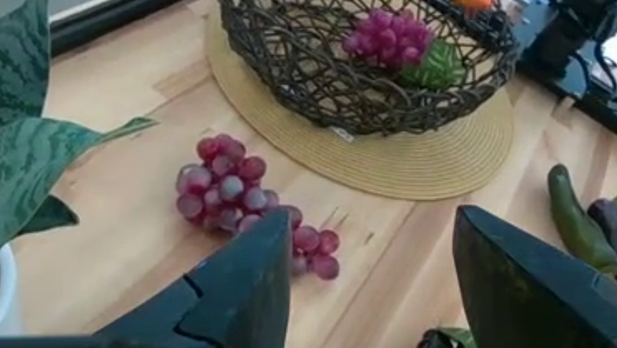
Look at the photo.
If I'm looking through this camera, how far away is the spot at pixel 612,24? Give it in cm. Round it.
65 centimeters
When you look at this picture and think about how far things are from the camera, which would you say is nearer, the spot at pixel 411,342 or the spot at pixel 153,62?
the spot at pixel 411,342
Less than 30 centimeters from the camera: is that where the spot at pixel 203,130 is? Return a boolean.
false
Checking: how far is the spot at pixel 112,69 from my camera right now? Give it in cm. Round it.
48 centimeters
Who's farther from the camera here, the spot at pixel 157,318 or the spot at pixel 399,160?
the spot at pixel 399,160
Distance from the spot at pixel 612,24 to the spot at pixel 203,130? Give it in cm. Round it.
52 centimeters
